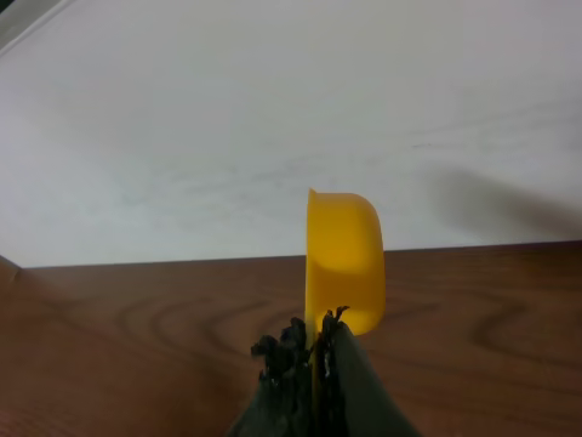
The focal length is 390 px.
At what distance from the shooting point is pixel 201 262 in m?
0.61

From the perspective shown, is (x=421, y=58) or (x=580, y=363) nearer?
(x=421, y=58)

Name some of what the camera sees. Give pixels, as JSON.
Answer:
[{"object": "yellow scoop", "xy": [344, 254]}]

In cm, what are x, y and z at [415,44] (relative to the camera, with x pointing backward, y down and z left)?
(-25.3, -11.4, -8.2)

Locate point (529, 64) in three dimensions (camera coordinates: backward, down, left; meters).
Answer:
(-0.240, -0.097, -0.150)

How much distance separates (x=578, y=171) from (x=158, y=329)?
20.76 inches

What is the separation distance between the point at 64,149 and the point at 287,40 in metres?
0.34

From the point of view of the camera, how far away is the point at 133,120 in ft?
1.30

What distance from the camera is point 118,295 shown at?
673mm

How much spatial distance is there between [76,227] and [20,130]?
8.66 inches

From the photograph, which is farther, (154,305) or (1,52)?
(154,305)

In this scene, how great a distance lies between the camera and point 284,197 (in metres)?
0.43

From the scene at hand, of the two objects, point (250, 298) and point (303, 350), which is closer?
point (303, 350)

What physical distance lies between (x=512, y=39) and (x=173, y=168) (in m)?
0.34

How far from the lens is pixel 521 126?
27.6 centimetres

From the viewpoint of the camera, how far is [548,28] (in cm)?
22.1

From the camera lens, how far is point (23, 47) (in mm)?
366

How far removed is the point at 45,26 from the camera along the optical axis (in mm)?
337
